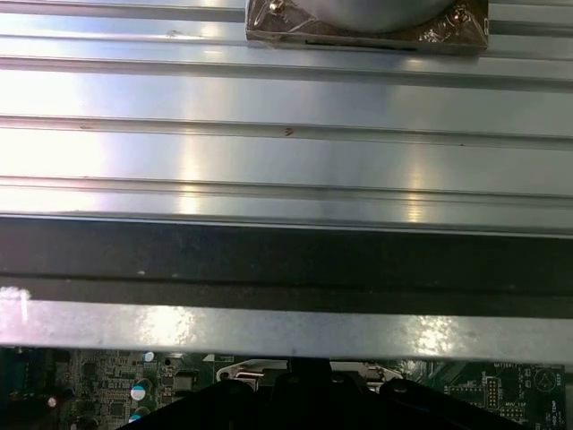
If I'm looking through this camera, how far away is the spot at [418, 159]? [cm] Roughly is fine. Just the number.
24
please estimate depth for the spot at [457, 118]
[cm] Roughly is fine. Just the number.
24
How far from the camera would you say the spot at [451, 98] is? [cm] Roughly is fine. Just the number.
24
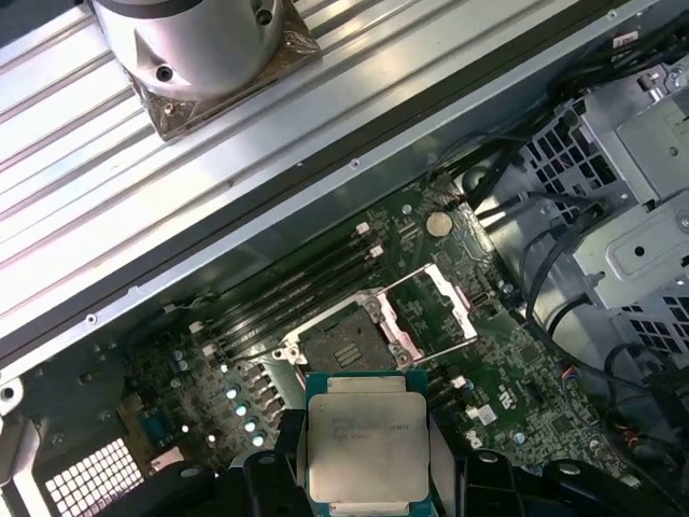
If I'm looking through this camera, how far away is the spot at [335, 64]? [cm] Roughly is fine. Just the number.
38
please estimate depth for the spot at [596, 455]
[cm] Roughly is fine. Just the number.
32
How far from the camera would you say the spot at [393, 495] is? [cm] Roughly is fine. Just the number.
15
